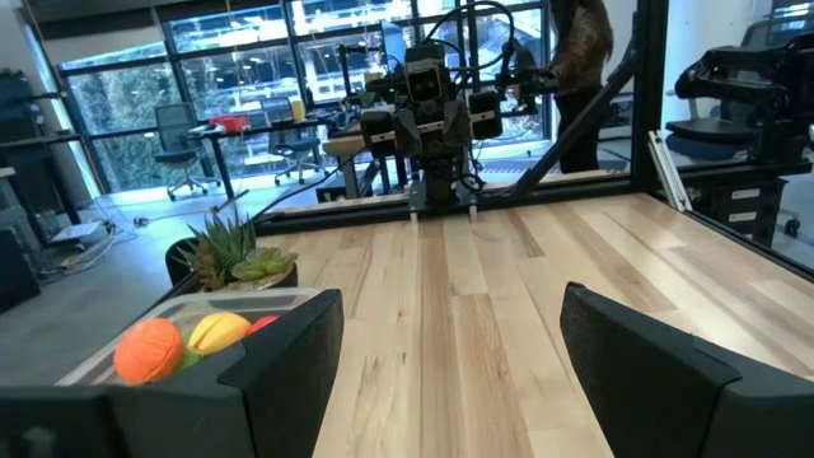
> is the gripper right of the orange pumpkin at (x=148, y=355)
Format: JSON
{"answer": true}
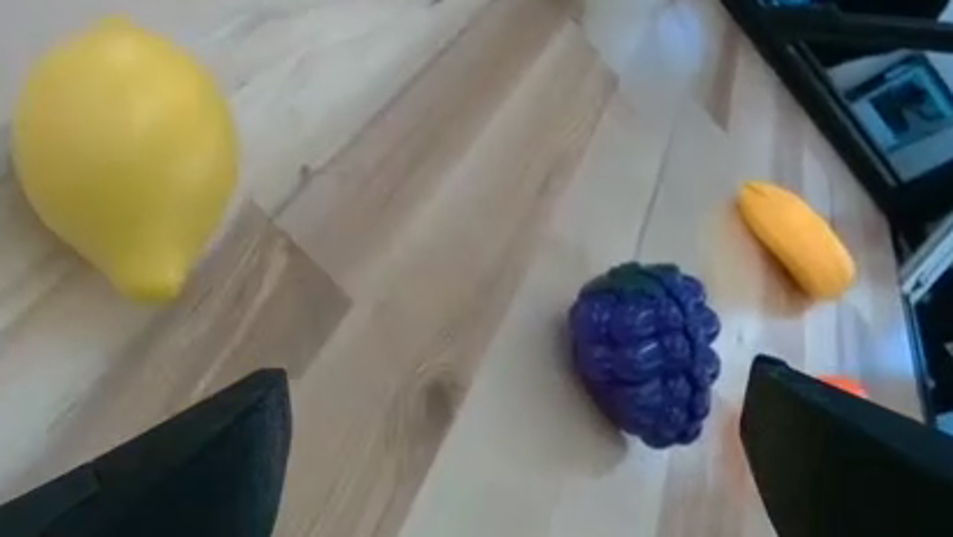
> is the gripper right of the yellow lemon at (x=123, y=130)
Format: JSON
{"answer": true}
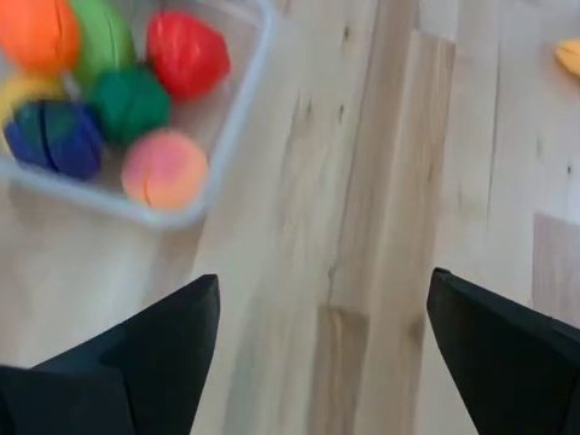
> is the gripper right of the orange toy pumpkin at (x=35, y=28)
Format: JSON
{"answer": true}
